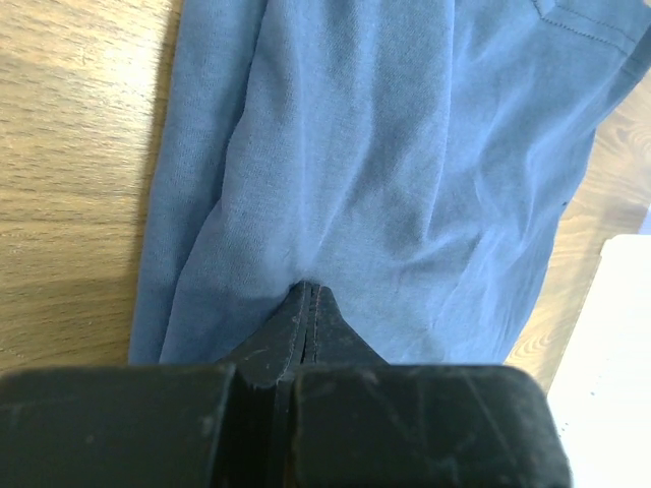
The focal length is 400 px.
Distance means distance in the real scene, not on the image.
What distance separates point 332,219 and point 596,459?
728mm

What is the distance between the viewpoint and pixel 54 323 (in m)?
0.099

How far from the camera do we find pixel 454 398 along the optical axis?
3.2cm

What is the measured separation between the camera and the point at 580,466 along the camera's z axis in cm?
64.0

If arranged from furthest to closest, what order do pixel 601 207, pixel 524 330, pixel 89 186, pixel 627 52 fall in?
1. pixel 601 207
2. pixel 524 330
3. pixel 627 52
4. pixel 89 186

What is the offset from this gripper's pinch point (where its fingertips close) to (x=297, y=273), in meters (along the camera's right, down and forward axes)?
(-0.005, -0.008, -0.013)

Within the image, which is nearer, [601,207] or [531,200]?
[531,200]

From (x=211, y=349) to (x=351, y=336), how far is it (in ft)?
0.162

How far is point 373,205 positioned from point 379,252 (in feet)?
0.067

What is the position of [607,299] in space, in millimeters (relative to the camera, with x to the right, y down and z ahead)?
(363, 64, 511)

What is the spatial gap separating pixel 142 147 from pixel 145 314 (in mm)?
47

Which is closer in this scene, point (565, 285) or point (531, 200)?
point (531, 200)

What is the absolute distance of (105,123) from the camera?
9.3 cm

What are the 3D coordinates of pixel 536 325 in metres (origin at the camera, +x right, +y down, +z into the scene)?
(0.198, 0.072, 0.376)

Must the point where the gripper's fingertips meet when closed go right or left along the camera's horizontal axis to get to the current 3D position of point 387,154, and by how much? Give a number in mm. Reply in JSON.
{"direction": "right", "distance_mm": 27}

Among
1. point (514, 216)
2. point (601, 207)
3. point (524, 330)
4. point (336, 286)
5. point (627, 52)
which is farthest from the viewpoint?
point (601, 207)

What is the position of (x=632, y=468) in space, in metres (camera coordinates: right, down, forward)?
(0.456, 0.327, 0.592)

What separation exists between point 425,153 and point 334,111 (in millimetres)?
42

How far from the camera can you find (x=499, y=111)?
18.5 cm

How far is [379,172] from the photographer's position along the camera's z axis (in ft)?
0.475

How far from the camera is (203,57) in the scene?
10.0 cm

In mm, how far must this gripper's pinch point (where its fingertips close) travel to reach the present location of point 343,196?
38

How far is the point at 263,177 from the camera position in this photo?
0.368ft

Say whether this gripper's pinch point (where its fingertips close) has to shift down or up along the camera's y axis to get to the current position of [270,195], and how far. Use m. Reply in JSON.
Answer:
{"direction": "up", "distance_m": 0.032}

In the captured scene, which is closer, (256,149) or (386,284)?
(256,149)

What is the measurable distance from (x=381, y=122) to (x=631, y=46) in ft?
0.648

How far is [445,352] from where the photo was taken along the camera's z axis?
214 millimetres
